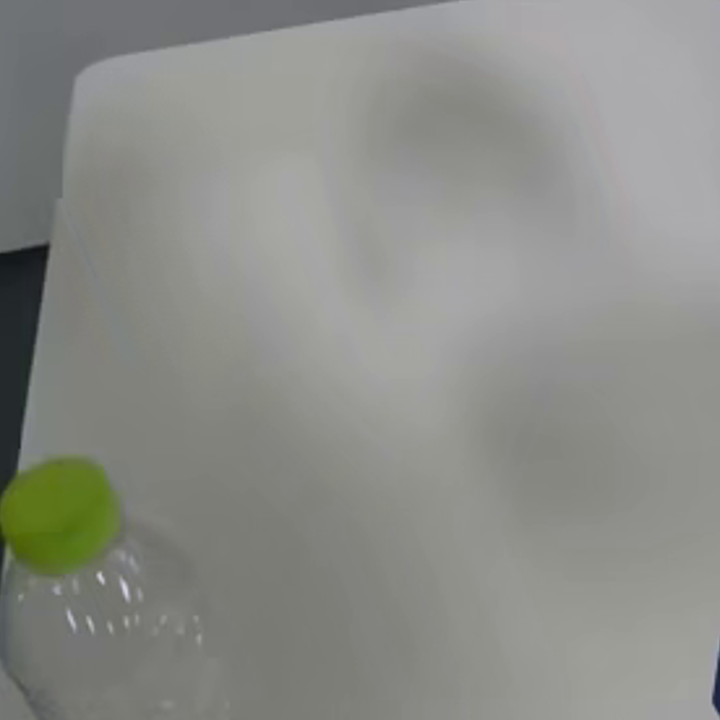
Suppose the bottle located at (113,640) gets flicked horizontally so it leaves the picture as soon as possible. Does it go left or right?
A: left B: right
A
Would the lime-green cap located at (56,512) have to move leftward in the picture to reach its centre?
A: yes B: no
B
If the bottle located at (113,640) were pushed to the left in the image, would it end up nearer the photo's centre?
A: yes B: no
B
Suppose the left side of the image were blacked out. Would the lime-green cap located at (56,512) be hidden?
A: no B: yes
B
